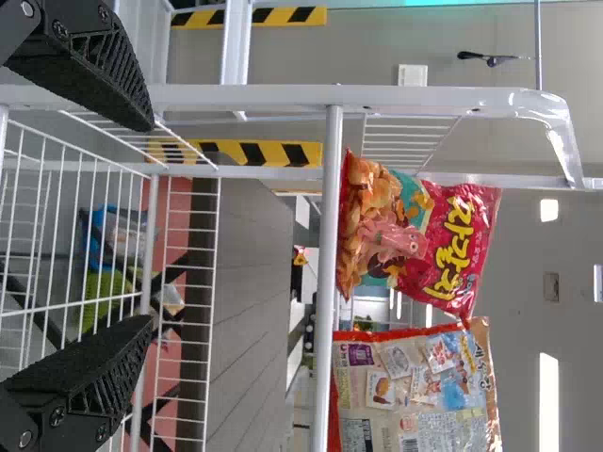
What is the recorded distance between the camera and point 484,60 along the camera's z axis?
1.511 meters

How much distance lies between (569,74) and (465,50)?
410mm

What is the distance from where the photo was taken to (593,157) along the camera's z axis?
4.613ft

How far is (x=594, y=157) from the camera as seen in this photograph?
140.5cm

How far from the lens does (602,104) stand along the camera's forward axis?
4.672ft

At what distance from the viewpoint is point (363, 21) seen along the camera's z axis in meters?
1.610

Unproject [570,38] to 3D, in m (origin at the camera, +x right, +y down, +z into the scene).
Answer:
(1.087, -0.744, 1.478)

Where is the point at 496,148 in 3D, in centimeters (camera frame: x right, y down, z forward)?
(78.1, -29.7, 147.0)

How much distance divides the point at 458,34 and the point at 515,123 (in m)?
0.451

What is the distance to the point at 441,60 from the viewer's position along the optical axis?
153.9 cm

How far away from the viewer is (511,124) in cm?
147.2

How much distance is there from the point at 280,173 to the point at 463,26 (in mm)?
1478

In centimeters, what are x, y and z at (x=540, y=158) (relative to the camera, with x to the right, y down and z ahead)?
(94.0, -25.1, 144.0)

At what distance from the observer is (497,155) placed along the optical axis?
1466 millimetres

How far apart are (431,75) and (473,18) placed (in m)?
0.311

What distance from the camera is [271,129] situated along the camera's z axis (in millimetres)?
1599
